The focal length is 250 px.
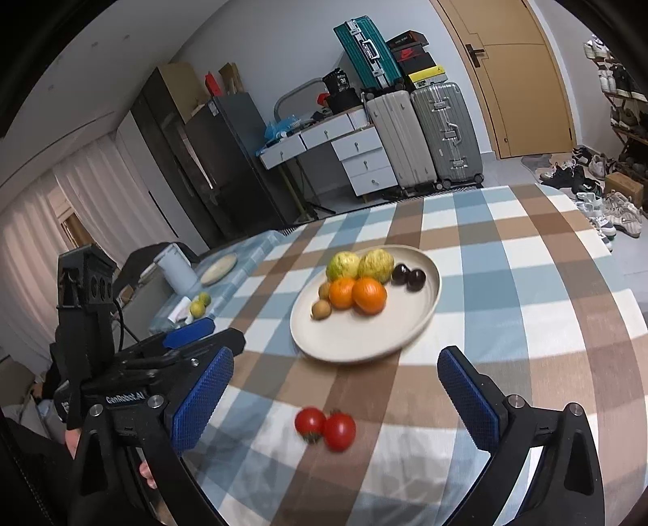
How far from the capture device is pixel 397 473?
6.07 inches

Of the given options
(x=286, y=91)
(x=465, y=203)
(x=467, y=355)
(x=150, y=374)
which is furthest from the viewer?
(x=286, y=91)

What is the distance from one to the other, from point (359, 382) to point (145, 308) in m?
1.366

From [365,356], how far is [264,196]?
2509mm

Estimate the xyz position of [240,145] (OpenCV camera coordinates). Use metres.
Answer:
(-0.949, -1.345, 2.089)

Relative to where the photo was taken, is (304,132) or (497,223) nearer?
(497,223)

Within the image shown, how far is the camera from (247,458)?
8.43 inches

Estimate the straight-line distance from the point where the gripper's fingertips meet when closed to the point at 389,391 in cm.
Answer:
13.1

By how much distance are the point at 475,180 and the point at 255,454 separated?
2.272 m

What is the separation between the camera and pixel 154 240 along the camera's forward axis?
9.498 feet

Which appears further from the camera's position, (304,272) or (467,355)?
(304,272)

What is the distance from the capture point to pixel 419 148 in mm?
1734

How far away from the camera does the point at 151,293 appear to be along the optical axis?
44.11 inches

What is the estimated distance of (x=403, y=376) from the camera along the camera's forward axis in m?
0.230

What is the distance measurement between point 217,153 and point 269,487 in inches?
112.36

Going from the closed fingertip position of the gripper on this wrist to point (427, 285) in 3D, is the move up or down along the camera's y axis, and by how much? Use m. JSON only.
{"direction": "up", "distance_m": 0.029}

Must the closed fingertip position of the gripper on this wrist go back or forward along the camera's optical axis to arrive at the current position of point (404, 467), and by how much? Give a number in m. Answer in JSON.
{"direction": "forward", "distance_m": 0.027}

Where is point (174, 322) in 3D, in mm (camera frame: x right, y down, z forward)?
(-612, 161, 790)

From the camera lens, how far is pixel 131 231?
8.501ft

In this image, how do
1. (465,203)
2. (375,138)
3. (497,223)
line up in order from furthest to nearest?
(375,138), (465,203), (497,223)

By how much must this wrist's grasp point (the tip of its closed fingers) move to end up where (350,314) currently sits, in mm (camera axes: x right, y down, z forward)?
(19, 11, 204)

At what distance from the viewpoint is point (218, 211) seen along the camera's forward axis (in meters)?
2.835

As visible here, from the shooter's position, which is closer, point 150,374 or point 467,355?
point 150,374

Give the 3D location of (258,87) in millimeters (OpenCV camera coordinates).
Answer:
(-920, -2290, 2197)

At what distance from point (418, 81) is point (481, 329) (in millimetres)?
2171

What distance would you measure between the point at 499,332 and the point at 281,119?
116.87 inches

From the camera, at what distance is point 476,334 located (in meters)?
0.226
